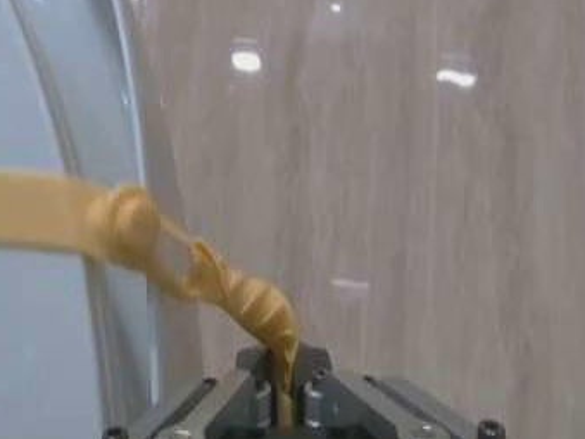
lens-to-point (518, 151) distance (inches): 22.0
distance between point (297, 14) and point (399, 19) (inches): 4.3
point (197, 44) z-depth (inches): 24.0
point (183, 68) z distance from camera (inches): 23.9
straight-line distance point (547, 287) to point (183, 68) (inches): 15.8
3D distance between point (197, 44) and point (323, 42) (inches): 5.4
